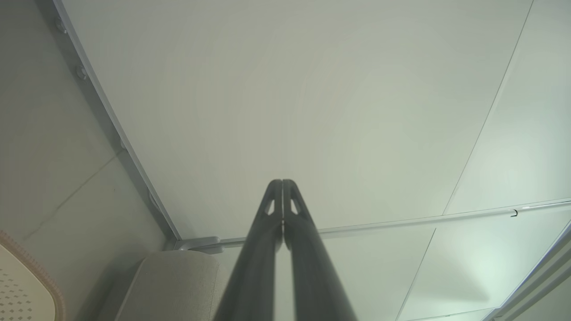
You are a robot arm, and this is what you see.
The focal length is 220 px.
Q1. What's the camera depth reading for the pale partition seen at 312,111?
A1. Somewhere near 663 mm.

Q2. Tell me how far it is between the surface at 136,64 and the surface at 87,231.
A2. Somewhere around 475 mm.

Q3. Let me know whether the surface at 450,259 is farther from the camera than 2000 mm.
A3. no

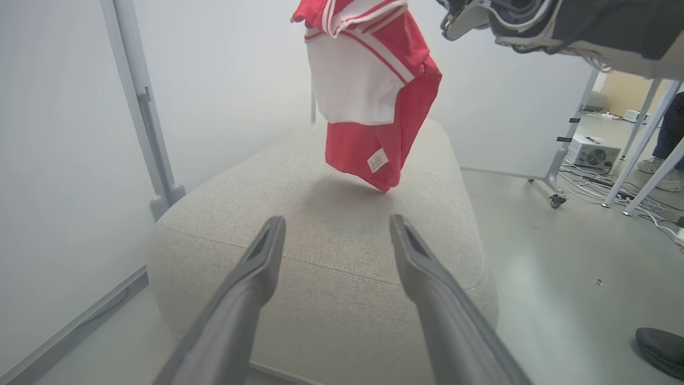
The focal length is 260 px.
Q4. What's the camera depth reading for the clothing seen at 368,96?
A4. Somewhere near 310 mm.

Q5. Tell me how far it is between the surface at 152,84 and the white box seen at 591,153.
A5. Somewhere around 2542 mm.

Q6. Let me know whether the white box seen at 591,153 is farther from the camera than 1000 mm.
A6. yes

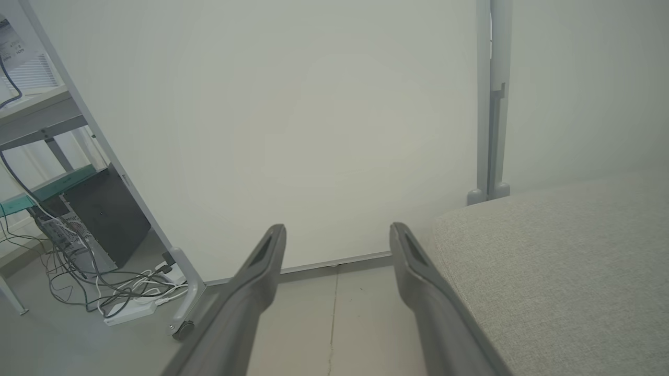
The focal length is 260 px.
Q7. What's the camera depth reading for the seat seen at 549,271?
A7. Somewhere near 283 mm.

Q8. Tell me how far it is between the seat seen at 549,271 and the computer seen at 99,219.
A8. Somewhere around 1798 mm.

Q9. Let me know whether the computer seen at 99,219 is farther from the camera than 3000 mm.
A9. no

